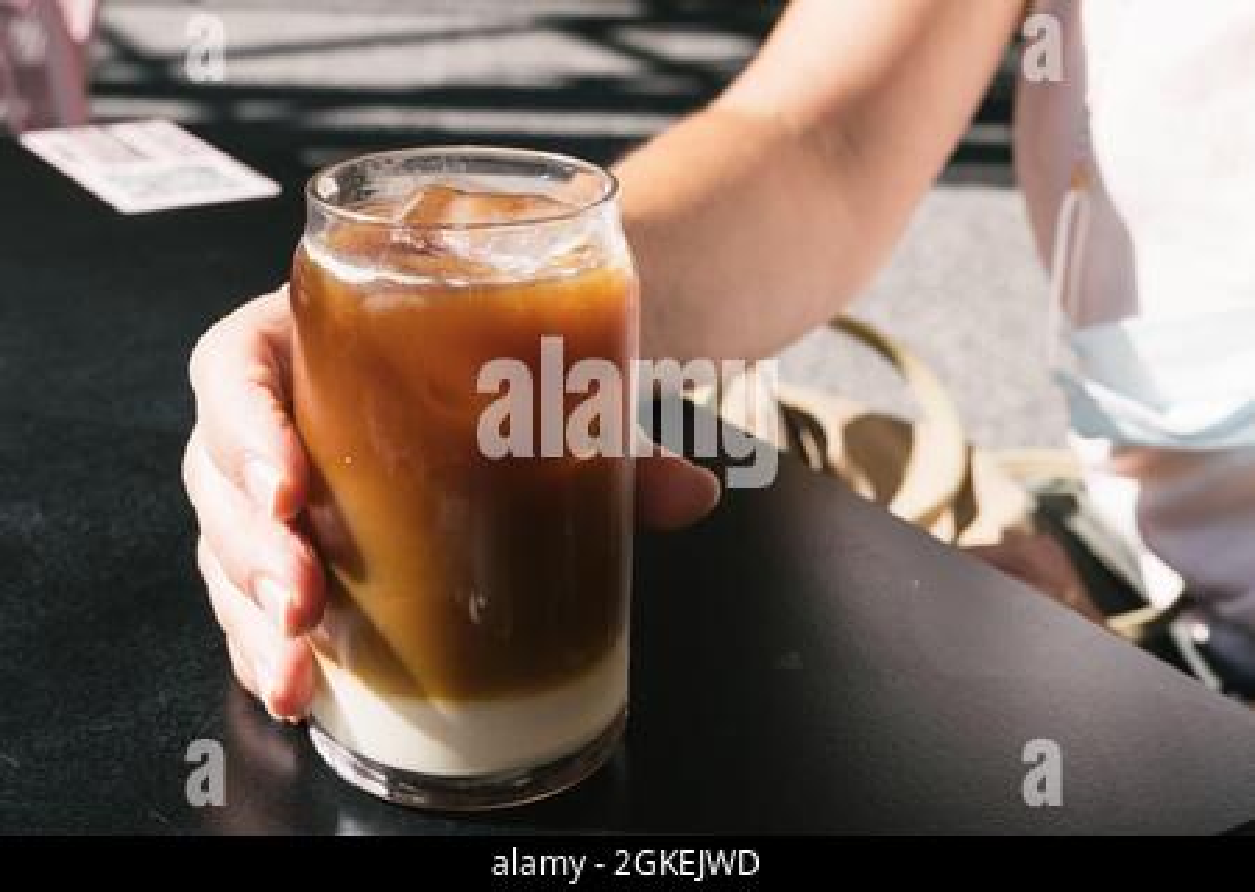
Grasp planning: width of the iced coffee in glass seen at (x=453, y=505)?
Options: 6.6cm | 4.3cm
6.6cm

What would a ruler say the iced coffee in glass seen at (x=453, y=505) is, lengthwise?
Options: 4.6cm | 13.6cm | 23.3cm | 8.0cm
13.6cm

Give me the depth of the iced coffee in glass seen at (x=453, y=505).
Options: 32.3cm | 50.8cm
50.8cm

